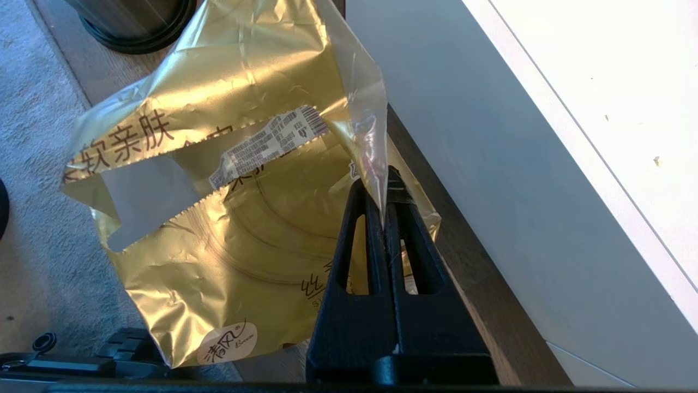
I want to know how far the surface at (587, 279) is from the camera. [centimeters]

34.7cm

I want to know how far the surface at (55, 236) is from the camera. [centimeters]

64.9cm

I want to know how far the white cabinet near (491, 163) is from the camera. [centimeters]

39.3cm

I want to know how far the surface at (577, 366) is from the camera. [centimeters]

47.5cm

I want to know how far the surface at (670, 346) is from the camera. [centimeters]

28.8cm

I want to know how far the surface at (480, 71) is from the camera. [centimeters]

31.6cm

